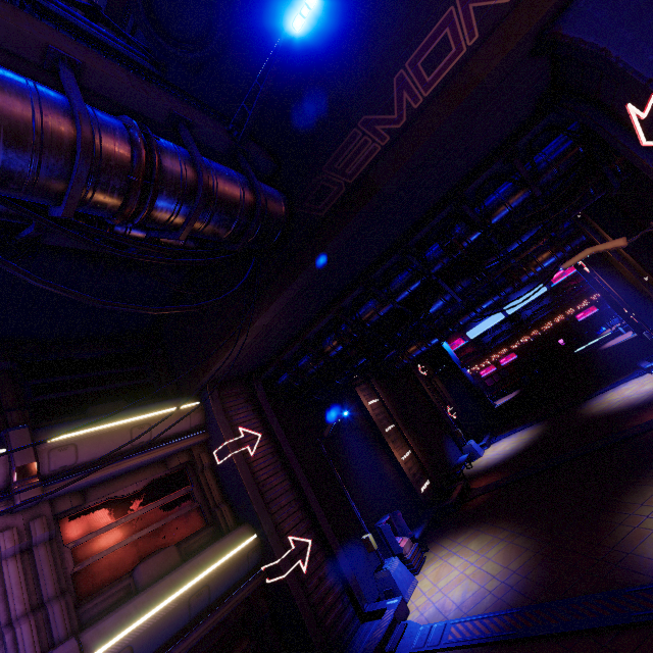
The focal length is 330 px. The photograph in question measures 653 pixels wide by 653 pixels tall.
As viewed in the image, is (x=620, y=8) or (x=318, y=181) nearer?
(x=620, y=8)

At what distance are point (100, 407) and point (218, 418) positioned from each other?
11.7 feet

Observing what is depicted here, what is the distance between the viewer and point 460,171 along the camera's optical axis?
27.0ft

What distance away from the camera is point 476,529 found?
12523 mm

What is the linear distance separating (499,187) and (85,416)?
45.9 ft

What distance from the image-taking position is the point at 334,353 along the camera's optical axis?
1292 centimetres

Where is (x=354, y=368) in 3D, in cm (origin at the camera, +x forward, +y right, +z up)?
(1316, 113, -171)

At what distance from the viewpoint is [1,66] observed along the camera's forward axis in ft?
14.7

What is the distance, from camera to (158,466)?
1048 centimetres

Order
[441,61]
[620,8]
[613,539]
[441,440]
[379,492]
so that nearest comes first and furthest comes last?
[620,8] → [441,61] → [613,539] → [379,492] → [441,440]

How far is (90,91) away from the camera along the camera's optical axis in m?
5.68

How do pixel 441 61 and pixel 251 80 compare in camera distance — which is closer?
pixel 441 61

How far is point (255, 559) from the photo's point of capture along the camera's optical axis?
9.84m

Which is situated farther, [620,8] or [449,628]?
[449,628]

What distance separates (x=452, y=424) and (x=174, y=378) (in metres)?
20.2

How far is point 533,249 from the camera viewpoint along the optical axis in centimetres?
1573

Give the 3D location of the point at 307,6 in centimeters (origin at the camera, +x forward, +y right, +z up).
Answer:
(664, -38, 651)

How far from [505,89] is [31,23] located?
26.6 feet

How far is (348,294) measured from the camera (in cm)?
1098

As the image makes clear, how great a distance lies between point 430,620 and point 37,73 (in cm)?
1485

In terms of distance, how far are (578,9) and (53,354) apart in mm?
15032

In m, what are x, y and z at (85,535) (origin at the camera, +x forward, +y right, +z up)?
(8.48, -6.27, -5.42)

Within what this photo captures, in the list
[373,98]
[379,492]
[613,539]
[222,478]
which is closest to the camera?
[373,98]
